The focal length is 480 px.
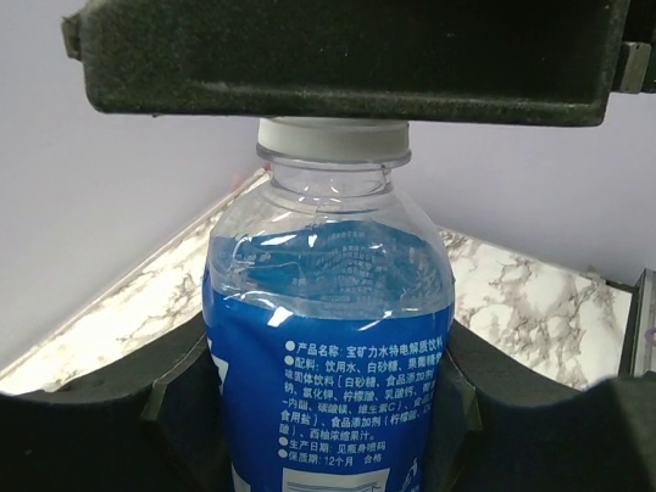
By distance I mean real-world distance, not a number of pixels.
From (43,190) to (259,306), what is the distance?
0.66 m

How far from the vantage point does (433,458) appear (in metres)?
0.10

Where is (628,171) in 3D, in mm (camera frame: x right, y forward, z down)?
(440, 671, -110)

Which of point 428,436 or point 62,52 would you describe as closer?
point 428,436

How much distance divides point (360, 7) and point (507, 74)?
2.8cm

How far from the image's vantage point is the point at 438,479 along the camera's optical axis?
89 mm

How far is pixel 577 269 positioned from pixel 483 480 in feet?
2.79

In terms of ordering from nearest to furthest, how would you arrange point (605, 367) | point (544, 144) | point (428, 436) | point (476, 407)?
point (476, 407), point (428, 436), point (605, 367), point (544, 144)

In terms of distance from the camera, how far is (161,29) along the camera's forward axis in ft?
0.19

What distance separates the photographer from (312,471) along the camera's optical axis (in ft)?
0.31

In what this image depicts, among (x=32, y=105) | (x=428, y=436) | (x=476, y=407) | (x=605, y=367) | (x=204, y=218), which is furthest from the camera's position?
(x=204, y=218)

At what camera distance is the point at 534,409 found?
0.04m

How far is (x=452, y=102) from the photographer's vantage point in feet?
0.25

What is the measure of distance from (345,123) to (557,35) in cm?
3.9

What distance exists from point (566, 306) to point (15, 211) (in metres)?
0.77

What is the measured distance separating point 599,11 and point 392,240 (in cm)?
5.2

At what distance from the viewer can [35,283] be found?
66.9cm

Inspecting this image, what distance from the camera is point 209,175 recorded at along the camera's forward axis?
2.960 feet

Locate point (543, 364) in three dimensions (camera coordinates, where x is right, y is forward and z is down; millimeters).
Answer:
(292, 636, 161)

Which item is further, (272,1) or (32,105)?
(32,105)

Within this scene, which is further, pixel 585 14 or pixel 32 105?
pixel 32 105

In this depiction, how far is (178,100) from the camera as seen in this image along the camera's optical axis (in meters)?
0.06

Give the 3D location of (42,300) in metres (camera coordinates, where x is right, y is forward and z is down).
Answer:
(-0.401, 0.688, 0.076)
